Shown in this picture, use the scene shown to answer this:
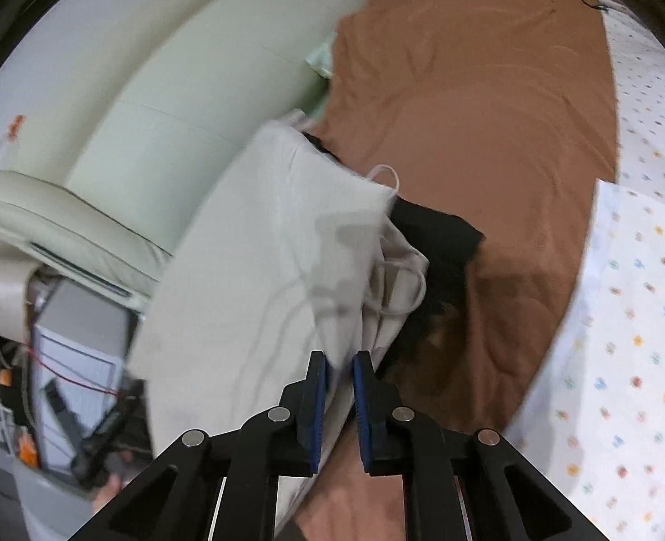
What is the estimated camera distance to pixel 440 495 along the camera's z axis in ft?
0.139

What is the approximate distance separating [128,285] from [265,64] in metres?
0.557

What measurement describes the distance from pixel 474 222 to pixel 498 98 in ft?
0.569

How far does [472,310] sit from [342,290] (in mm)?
86

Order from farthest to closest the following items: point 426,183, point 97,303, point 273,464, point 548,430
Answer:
point 97,303
point 426,183
point 548,430
point 273,464

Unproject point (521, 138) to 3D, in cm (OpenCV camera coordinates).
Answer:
(16.6, -12.1, 18.8)

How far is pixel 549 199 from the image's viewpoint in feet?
0.497

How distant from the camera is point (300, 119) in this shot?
1.730ft

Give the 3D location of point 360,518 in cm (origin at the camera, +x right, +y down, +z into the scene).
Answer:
(1.8, 15.9, 12.7)

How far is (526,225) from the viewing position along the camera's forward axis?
15.8 centimetres

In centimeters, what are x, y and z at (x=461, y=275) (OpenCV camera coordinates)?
(8.5, 0.3, 17.1)

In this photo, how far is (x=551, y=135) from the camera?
166mm

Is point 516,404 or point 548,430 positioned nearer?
point 548,430

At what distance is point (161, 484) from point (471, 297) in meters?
0.182

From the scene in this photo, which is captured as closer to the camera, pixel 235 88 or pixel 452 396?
pixel 452 396

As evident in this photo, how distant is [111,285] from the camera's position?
426 mm

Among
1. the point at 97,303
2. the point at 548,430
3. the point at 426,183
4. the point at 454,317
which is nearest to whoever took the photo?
the point at 548,430

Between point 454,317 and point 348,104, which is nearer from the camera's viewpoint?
point 454,317

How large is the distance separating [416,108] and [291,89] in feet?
1.244

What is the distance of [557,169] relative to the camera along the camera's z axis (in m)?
0.154

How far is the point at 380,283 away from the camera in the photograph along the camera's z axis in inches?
5.83

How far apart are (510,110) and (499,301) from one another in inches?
8.05

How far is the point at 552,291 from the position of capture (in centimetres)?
12.9
